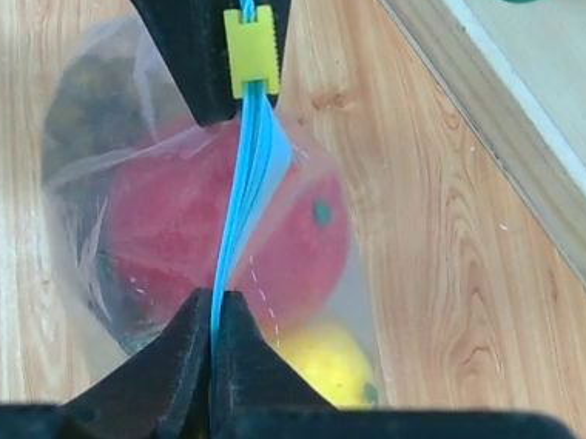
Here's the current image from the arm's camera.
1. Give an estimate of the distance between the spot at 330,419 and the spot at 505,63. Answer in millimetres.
~443 millimetres
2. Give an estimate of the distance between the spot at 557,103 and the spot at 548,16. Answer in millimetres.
~82 millimetres
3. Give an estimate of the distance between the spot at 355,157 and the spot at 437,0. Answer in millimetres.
~126 millimetres
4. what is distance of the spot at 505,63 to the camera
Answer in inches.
~17.1 inches
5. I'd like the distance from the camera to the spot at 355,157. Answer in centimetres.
~43.9 centimetres
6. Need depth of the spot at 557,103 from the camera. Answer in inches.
~19.9 inches
